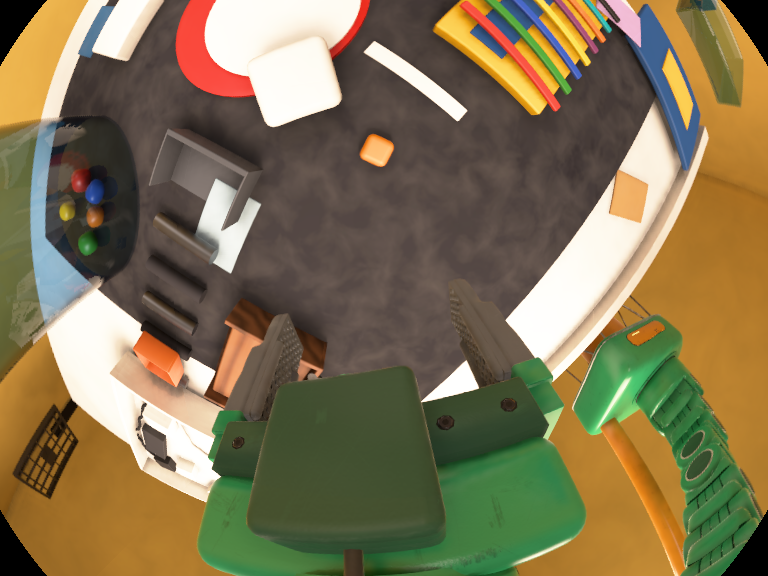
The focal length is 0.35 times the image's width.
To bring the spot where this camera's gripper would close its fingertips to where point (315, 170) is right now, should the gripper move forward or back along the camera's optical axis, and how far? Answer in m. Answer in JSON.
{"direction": "forward", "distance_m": 0.150}

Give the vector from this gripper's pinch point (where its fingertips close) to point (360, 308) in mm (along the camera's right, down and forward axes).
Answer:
(-28, 14, 247)

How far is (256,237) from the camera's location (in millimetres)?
340

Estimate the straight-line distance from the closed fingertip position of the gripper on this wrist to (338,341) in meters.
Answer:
0.29

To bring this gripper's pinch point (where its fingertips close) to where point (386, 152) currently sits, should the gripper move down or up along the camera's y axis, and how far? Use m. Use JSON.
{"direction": "up", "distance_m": 0.177}

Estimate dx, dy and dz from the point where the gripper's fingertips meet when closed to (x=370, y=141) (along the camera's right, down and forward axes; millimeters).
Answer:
(-8, -189, 124)

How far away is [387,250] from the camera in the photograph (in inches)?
14.35

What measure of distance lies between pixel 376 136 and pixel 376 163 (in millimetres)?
33

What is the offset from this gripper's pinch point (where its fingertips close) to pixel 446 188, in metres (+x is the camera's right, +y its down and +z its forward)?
(0.090, -0.149, 0.172)

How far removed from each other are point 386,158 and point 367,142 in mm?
30

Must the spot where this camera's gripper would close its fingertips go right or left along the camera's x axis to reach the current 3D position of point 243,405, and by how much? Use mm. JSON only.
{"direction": "left", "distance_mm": 48}

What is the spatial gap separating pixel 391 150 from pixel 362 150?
0.03 metres

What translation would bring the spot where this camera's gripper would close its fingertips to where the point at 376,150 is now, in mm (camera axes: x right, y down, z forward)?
(-1, -179, 129)

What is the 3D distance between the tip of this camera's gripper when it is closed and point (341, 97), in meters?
0.25

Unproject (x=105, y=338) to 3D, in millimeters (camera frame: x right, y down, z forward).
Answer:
(-730, 132, 417)

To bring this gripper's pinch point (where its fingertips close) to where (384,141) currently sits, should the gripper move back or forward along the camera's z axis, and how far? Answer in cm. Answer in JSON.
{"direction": "forward", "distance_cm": 12.5}

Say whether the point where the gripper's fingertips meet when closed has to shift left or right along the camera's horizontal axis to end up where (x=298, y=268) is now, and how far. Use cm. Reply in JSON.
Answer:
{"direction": "left", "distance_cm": 11.4}

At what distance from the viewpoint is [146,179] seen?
0.27m

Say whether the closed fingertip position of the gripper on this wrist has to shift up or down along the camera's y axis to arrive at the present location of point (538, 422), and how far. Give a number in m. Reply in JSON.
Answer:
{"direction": "down", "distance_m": 0.016}

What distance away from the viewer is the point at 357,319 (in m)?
0.41
